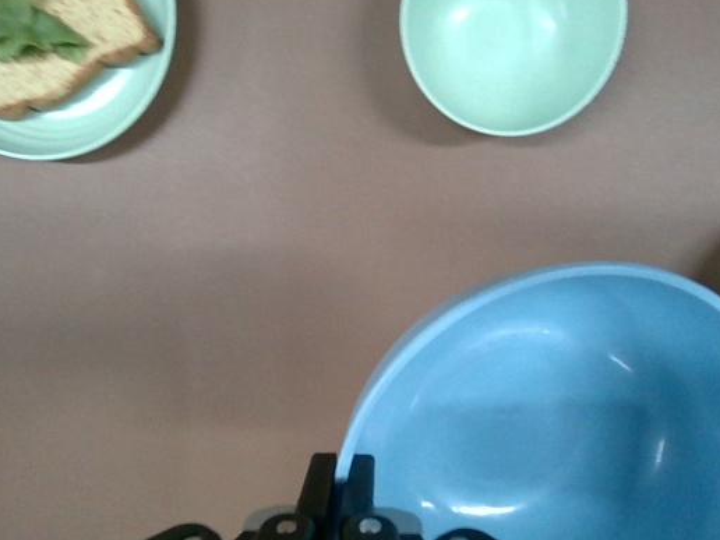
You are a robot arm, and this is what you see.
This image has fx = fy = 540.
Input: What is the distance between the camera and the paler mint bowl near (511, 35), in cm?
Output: about 37.6 cm
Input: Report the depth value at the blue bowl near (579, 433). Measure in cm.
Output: about 18.8 cm
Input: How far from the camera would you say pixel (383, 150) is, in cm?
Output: about 39.9 cm
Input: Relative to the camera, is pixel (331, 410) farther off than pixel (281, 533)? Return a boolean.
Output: true
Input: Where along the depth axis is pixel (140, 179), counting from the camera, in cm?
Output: about 40.7 cm
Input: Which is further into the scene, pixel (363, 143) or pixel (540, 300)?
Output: pixel (363, 143)
